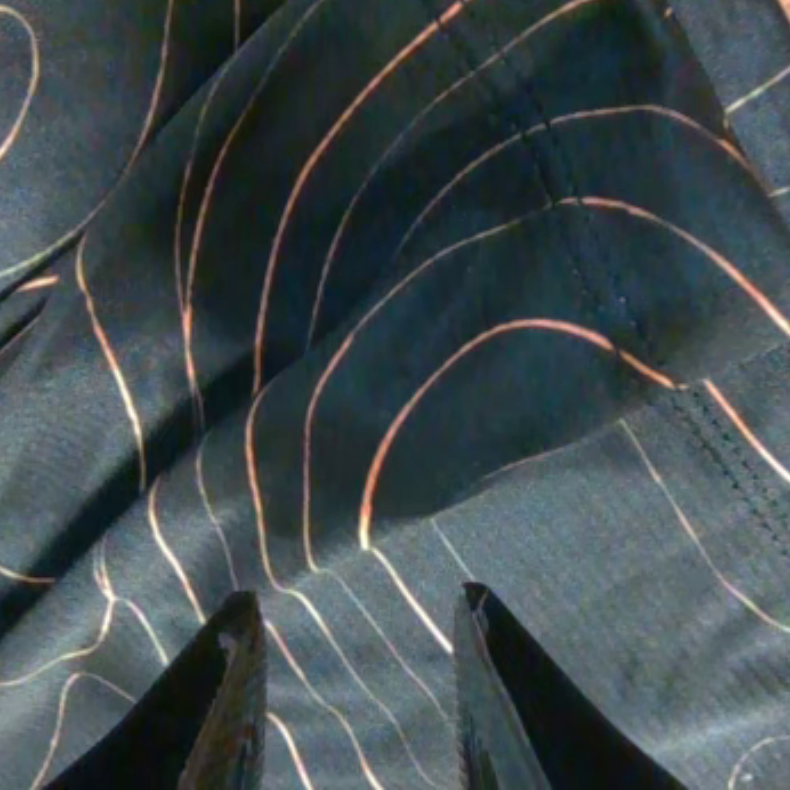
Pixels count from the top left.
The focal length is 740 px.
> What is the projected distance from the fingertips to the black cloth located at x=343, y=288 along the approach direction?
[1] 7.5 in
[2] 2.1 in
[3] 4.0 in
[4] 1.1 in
4
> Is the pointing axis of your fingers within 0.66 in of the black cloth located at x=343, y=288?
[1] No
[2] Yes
1
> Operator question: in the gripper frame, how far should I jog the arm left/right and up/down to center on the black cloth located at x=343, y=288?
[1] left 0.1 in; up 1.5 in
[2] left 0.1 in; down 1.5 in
1
